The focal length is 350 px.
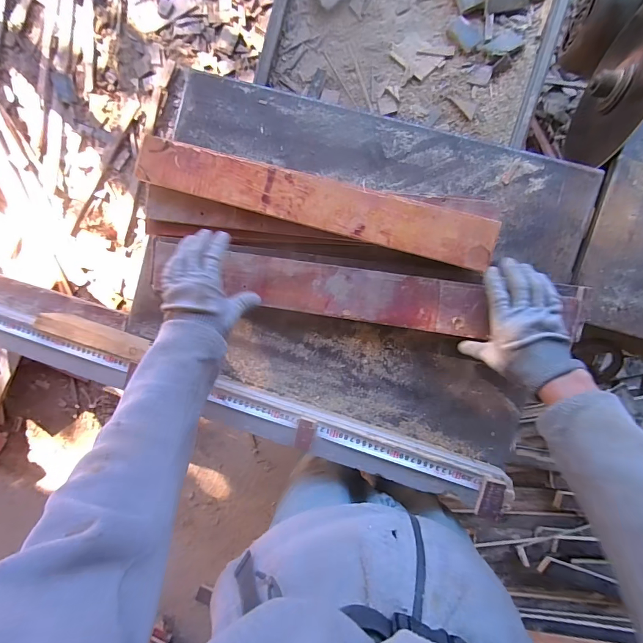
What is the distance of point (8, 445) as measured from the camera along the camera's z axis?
4.821 ft

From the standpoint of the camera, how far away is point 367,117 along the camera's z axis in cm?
58.5

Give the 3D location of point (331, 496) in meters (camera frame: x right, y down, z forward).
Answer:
(0.016, 0.285, 0.574)

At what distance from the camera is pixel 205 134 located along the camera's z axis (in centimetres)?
61.6

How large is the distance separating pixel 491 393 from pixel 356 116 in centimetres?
51.9

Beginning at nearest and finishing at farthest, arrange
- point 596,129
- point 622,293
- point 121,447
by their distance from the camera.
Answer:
point 121,447 → point 622,293 → point 596,129

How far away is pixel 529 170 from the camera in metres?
0.57

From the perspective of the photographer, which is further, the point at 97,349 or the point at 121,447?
the point at 97,349

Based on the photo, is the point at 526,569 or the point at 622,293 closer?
the point at 622,293

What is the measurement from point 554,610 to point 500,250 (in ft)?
4.83

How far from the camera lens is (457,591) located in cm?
38.1

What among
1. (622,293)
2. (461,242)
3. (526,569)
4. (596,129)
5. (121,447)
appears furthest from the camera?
(526,569)

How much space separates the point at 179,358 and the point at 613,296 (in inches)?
26.43

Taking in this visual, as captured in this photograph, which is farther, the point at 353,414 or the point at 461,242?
the point at 353,414

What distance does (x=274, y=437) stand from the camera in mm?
568

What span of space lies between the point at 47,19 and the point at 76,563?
6.053ft

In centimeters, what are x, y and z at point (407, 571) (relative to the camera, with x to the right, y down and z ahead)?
(9.3, 27.0, 38.1)

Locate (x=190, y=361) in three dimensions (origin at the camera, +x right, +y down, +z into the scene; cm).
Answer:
(-15.7, 4.8, 42.4)

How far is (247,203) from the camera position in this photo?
0.55 metres

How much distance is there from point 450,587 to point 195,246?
52.1 centimetres

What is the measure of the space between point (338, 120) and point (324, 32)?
20.5 cm

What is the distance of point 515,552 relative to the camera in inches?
49.87

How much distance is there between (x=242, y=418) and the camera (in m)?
0.57
